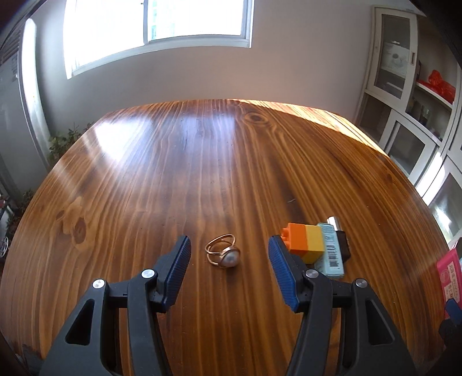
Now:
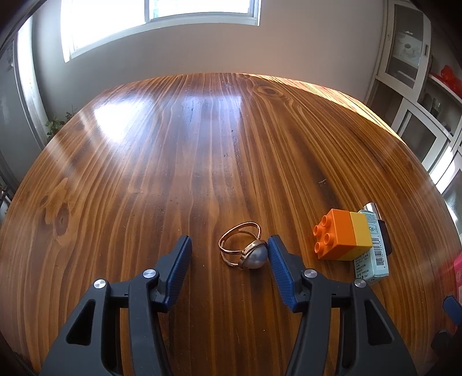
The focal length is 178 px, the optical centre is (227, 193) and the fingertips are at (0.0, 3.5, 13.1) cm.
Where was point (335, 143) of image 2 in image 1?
[310, 165]
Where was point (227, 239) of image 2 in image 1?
[211, 246]
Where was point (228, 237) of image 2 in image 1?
[212, 245]
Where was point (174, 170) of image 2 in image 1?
[172, 193]
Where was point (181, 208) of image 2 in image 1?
[177, 223]
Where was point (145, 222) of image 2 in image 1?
[150, 235]
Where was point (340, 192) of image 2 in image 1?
[307, 209]
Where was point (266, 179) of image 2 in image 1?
[243, 200]
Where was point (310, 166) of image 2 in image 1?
[282, 188]
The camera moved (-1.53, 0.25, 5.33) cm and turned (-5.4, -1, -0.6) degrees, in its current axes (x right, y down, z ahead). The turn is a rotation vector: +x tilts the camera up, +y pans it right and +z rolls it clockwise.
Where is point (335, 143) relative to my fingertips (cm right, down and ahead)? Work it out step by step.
Match in image 1: (310, 165)
Lens distortion: too large to triangulate
Estimated depth ≈ 24.5 cm
Right of the camera ≈ 17.7 cm
Down from the camera ≈ -8.3 cm
From the fingertips = (right, down, depth) - fingertips = (17.7, -8.3, 24.5) - (0.0, 3.5, 13.1) = (17.7, -11.8, 11.4) cm
Between the fingers? no
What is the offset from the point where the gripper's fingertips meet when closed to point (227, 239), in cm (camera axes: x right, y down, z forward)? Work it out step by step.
Match in image 1: (211, 246)
Lens distortion: too large to triangulate
Estimated depth ≈ 13.9 cm
Right of the camera = (x - centre x) × depth / focal length = (227 - 227) × 13.9 / 178 = 0.0 cm
Down from the camera = (y - centre y) × depth / focal length = (239 - 193) × 13.9 / 178 = 3.6 cm
From the fingertips = (right, down, depth) - fingertips = (0.0, 3.6, 13.9) - (0.0, 3.5, 13.1) = (0.0, 0.1, 0.8) cm
Between the fingers? maybe
